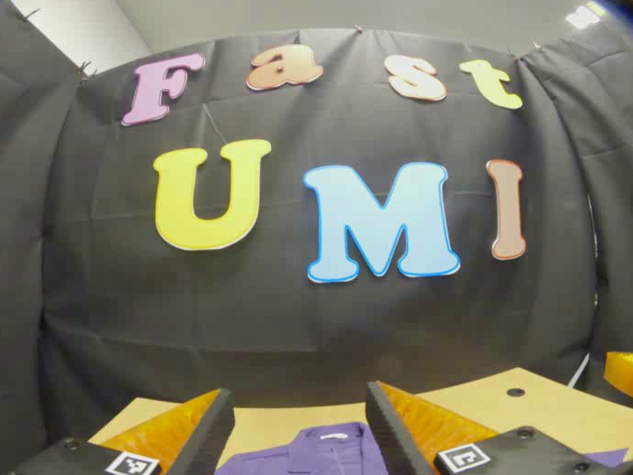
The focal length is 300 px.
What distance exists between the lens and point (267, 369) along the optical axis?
0.73 m

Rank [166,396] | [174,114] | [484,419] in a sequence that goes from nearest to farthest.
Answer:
[484,419]
[166,396]
[174,114]

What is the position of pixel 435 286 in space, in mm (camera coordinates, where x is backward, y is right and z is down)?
(-787, 347, 153)

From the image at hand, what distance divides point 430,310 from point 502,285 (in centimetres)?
29.0

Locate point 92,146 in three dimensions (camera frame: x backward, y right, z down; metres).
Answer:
(-0.821, -0.833, -0.413)

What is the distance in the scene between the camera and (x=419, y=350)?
75.9cm

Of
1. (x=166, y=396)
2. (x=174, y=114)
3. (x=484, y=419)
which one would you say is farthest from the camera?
(x=174, y=114)

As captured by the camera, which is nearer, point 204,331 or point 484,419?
point 484,419

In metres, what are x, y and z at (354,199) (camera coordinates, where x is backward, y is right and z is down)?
(-0.792, 0.105, -0.120)

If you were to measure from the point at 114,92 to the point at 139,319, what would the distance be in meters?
1.05

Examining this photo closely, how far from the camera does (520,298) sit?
2.636ft

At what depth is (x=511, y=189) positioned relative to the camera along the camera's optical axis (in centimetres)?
82.7

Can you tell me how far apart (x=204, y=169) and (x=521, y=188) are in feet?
3.55

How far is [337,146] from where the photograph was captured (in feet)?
2.76

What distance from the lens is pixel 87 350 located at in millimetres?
695

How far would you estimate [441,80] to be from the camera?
0.92m

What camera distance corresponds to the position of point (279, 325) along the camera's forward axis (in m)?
0.76

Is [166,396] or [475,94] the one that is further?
[475,94]

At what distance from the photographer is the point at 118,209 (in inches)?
30.84

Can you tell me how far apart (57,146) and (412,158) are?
4.563 ft

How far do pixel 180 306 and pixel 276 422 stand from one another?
45.3 centimetres

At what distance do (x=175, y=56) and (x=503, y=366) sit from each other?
1.88m

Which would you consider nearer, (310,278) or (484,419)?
(484,419)
